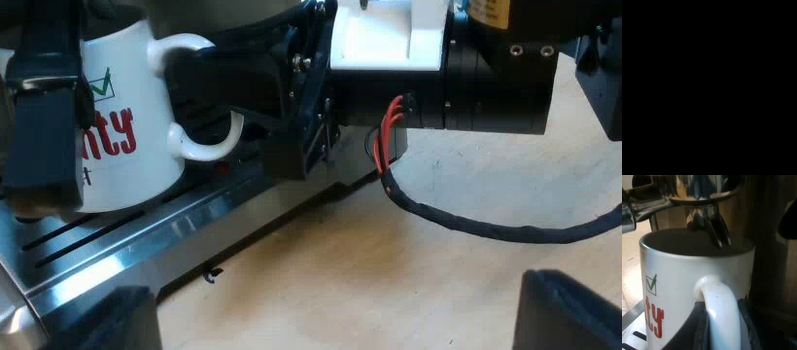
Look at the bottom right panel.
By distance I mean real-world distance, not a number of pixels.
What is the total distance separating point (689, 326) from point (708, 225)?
0.256 feet

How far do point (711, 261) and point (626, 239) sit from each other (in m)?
0.435

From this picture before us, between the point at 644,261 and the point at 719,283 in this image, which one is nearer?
the point at 719,283

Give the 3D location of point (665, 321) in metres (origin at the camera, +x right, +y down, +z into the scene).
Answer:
(-0.029, 0.039, 0.149)

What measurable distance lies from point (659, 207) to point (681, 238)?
38 millimetres

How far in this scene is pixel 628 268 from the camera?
0.420m

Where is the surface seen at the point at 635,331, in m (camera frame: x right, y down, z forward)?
(-0.071, 0.067, 0.220)

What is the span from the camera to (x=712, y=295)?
10.6 centimetres

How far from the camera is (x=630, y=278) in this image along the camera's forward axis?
1.290 ft

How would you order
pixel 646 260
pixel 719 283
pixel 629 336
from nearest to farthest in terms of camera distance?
1. pixel 719 283
2. pixel 646 260
3. pixel 629 336

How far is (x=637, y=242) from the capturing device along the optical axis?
0.503 meters

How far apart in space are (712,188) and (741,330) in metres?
0.073

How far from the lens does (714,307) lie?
9.8 centimetres

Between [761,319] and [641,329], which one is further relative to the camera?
[641,329]

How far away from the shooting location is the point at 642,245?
14.3cm

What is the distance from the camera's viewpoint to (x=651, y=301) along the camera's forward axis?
15.0 cm

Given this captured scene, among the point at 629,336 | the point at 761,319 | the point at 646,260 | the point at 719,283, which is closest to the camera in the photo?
the point at 761,319

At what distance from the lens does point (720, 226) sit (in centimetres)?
14.7

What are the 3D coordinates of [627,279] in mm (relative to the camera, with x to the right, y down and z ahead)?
(-139, 29, 390)

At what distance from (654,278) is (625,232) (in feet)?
0.104

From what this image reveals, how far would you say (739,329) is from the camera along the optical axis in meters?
0.095

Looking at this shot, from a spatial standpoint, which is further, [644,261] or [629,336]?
[629,336]
